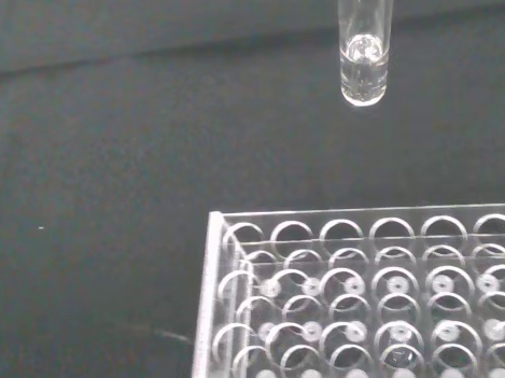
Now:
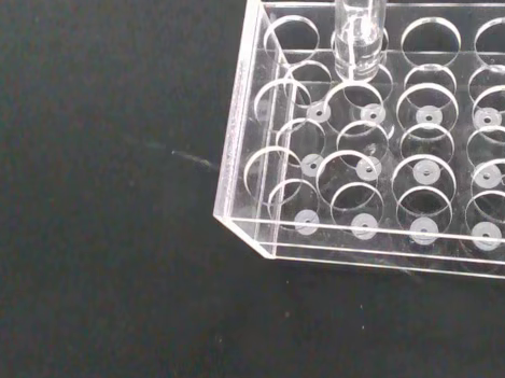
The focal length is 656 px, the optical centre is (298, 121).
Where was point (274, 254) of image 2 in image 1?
out of view
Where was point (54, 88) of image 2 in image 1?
[55, 285]
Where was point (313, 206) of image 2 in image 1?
[271, 371]
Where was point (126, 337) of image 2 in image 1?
out of view
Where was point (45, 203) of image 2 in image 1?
out of view
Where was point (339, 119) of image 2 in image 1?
[288, 295]
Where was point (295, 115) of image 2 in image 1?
[253, 295]
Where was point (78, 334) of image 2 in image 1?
out of view
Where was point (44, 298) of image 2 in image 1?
out of view
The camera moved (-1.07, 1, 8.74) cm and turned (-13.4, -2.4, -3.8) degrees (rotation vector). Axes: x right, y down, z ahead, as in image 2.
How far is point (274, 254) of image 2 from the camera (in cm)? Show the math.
Same point in image 1: out of view, so can't triangulate
Estimated depth ≈ 27.0 cm
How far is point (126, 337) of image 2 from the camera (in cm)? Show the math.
Same point in image 1: out of view, so can't triangulate
Estimated depth ≈ 27.3 cm
